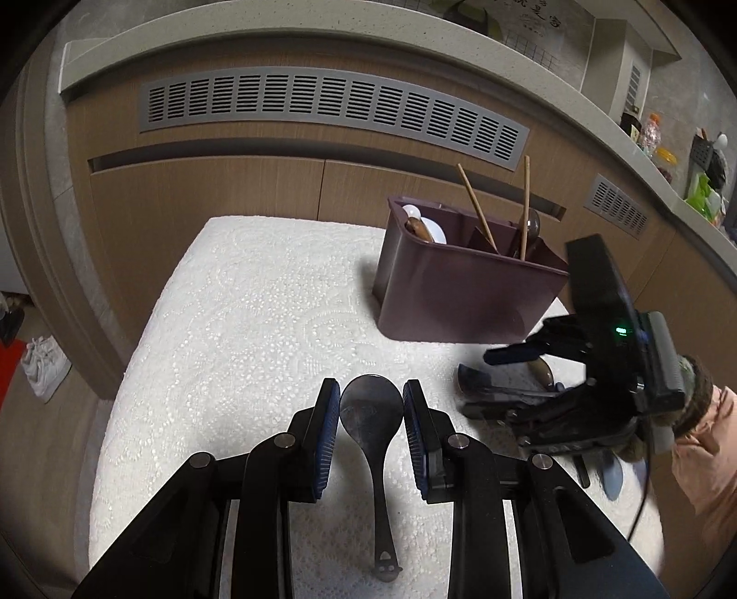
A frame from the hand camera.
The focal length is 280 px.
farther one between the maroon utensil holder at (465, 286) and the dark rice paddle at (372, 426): The maroon utensil holder.
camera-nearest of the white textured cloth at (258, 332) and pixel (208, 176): The white textured cloth at (258, 332).
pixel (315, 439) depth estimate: 78 millimeters.
